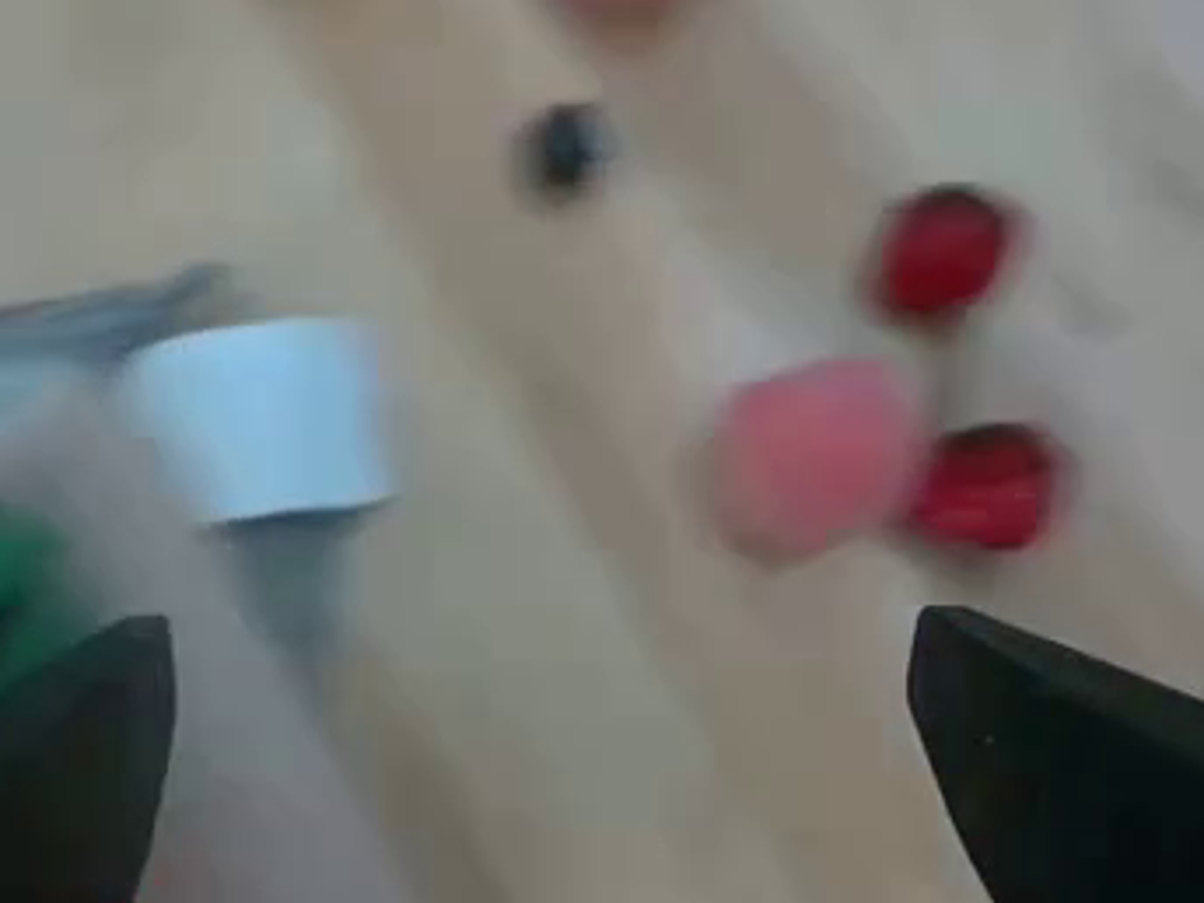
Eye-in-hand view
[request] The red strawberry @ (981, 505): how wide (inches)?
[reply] 0.7 inches
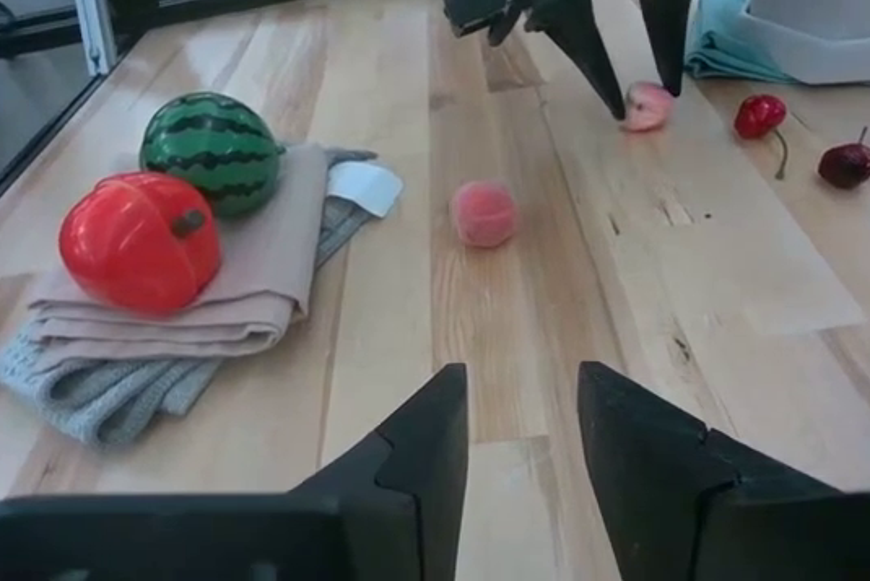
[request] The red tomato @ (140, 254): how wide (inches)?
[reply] 2.3 inches
